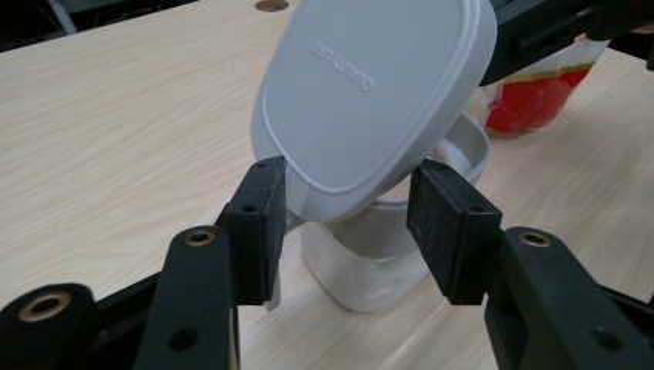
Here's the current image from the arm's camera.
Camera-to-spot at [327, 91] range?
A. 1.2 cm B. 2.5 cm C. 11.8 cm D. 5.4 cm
C
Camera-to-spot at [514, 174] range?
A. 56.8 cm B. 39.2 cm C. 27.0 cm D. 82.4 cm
C
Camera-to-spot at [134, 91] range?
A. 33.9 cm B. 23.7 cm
A
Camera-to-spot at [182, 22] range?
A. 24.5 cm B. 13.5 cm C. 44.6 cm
C
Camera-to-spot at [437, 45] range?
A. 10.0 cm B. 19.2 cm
A
